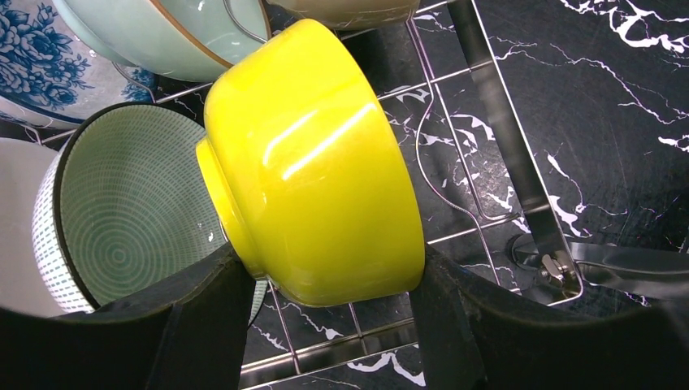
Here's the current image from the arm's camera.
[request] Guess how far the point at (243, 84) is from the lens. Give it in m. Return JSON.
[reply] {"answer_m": 0.104}
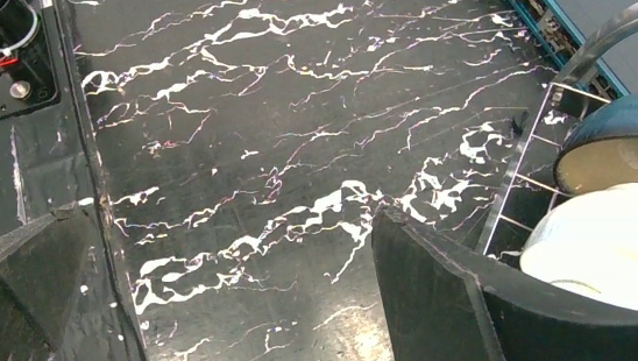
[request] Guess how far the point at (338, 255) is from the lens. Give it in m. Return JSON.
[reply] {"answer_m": 0.424}
